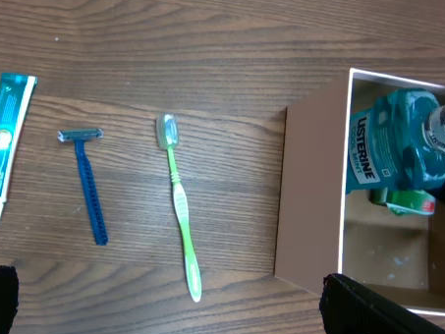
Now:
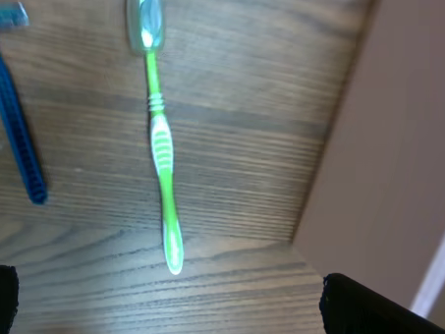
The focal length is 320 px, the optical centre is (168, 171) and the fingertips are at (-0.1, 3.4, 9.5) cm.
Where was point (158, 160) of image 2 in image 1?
[179, 214]
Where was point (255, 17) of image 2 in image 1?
[228, 127]
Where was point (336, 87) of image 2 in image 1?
[280, 164]
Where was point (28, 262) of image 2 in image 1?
[90, 296]
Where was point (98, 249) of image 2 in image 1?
[139, 283]
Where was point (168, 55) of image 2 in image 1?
[180, 150]
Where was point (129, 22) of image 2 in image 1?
[158, 132]
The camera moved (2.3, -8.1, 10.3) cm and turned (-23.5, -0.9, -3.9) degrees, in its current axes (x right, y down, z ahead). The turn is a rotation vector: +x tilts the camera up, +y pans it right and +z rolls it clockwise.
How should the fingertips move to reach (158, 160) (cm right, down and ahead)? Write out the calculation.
Same point in image 1: (179, 214)
Lens distortion: small
With the camera's turn undone = (179, 214) rotated by (23.5, 0.9, 3.9) degrees = (186, 81)
Parallax in y = 81 - 160 = -79 px
Pixels from centre = 81 - 171 = -90 px
Depth = (focal length × move down - pixels from centre × move ahead) / parallax = (320 × (-8.1) - (-90) × 10.3) / (-79) = (-2592 - (-927)) / (-79) = -1665 / (-79) = 21.1 cm
Right of the camera = (x - centre x) × depth / focal length = (158 - 168) × 21.1 / 320 = -0.7 cm
Down from the camera = (y - centre y) × depth / focal length = (160 - 171) × 21.1 / 320 = -0.7 cm
From the fingertips = (right, down, depth) - fingertips = (-0.7, -0.7, 21.1) - (-0.1, 3.4, 9.5) = (-0.6, -4.1, 11.6) cm
Between the fingers? no
